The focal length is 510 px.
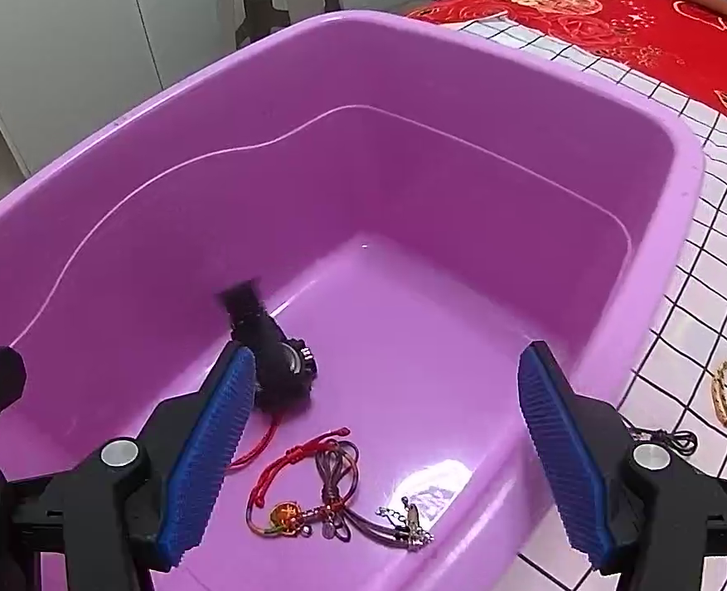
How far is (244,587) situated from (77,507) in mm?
239

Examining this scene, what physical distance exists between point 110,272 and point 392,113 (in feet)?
0.668

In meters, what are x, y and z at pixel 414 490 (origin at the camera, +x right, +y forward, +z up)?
(0.029, 0.292, -0.119)

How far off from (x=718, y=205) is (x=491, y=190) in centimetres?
30.1

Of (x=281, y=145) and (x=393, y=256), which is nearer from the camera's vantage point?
(x=281, y=145)

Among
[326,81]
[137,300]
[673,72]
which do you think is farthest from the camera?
[673,72]

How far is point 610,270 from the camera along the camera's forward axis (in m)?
0.251

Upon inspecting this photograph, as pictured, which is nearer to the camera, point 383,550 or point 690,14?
point 383,550

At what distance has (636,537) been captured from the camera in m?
0.066

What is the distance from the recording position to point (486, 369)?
337 millimetres

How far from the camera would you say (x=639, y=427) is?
301 mm

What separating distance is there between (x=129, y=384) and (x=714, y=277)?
0.464 m

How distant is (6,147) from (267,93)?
5.852 ft

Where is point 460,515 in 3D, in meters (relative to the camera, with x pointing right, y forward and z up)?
(0.055, 0.278, -0.132)

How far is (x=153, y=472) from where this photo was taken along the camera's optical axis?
8.1 centimetres

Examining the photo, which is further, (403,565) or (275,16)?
(275,16)

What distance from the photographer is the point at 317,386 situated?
0.339 m

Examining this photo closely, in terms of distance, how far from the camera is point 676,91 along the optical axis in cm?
54.4

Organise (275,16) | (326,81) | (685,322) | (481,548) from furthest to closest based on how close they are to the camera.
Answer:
(275,16) > (685,322) > (326,81) > (481,548)

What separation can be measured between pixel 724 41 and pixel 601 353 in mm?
919

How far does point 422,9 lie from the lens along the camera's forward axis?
71.4cm

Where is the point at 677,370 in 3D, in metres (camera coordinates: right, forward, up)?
(0.228, 0.321, -0.061)

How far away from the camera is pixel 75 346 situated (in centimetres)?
26.5
